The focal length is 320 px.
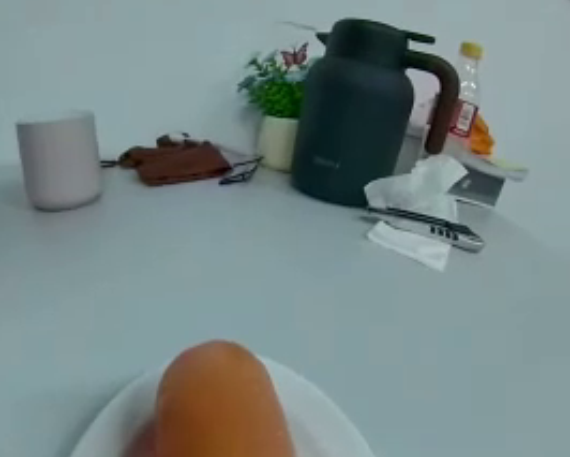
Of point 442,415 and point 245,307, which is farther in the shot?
point 245,307

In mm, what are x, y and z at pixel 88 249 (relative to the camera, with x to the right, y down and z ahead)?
(-159, 10, 238)

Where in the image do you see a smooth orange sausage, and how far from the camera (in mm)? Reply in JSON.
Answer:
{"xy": [228, 423], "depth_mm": 87}

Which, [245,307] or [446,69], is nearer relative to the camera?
[245,307]

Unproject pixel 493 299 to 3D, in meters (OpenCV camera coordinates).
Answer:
(0.205, 0.057, 0.292)

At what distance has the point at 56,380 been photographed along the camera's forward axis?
0.405ft

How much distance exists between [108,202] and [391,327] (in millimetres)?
303

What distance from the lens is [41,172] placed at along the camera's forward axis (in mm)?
282

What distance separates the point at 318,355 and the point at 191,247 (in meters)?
0.143

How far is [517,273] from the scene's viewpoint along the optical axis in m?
0.371

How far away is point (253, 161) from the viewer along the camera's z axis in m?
0.506

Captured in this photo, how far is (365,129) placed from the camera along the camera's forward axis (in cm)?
38.2

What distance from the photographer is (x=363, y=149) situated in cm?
39.0

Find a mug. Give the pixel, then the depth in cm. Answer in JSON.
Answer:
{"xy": [61, 164], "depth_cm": 28.6}

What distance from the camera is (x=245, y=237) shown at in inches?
11.78

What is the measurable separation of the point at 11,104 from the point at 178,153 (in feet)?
0.996

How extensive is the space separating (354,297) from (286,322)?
67mm

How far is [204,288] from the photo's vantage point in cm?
21.6

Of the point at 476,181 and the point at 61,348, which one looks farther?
the point at 476,181

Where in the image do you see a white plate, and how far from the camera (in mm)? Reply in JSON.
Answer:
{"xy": [356, 443], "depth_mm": 115}
